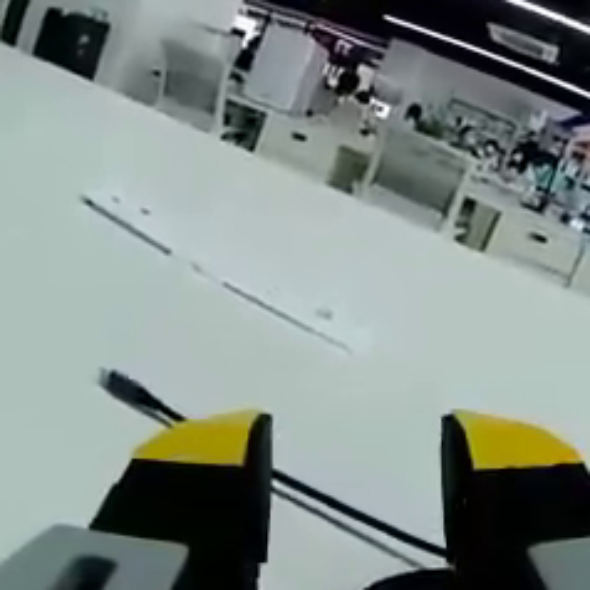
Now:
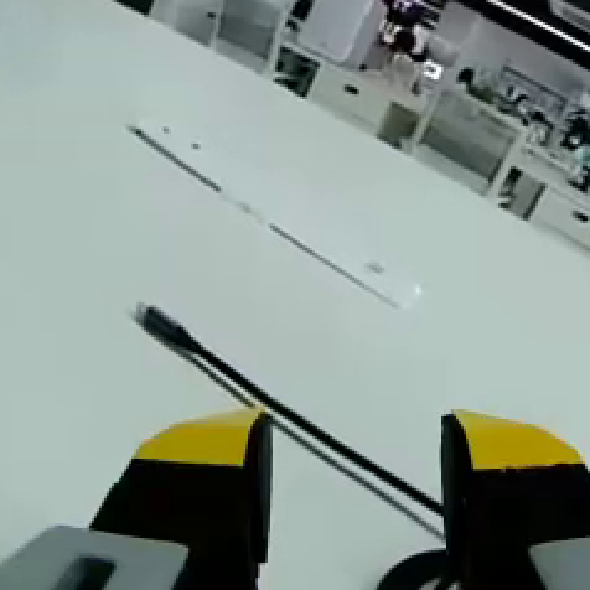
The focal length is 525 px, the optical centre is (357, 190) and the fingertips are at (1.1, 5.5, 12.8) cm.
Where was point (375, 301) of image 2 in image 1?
[329, 347]
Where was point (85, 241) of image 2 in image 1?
[47, 312]
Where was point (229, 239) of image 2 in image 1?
[183, 300]
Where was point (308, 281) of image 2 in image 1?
[262, 334]
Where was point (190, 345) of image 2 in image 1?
[151, 403]
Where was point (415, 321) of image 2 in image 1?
[372, 362]
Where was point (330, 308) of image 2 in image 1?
[286, 358]
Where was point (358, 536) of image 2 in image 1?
[323, 564]
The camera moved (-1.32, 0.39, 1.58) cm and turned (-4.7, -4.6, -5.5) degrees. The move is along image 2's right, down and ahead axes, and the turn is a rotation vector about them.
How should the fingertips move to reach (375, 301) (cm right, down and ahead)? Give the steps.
In image 1: (329, 347)
Lens distortion: too large to triangulate
Depth by eye ≈ 37.4 cm
Right of the camera = (x - centre x) × depth / focal length = (375 - 357) × 37.4 / 525 = 1.3 cm
Down from the camera = (y - centre y) × depth / focal length = (301 - 190) × 37.4 / 525 = 7.9 cm
From the fingertips = (right, down, depth) - fingertips = (1.3, 7.9, 37.4) - (1.1, 5.5, 12.8) = (0.2, 2.4, 24.6) cm
Is that point where the fingertips would close? no
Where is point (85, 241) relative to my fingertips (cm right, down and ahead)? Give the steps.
In image 1: (47, 312)
Lens distortion: too large to triangulate
Depth by eye ≈ 26.6 cm
Right of the camera ≈ -15.3 cm
Down from the camera ≈ 2.9 cm
From the fingertips = (right, down, depth) - fingertips = (-15.3, 2.9, 26.6) - (1.1, 5.5, 12.8) = (-16.4, -2.6, 13.8) cm
Is that point where the fingertips would close? no
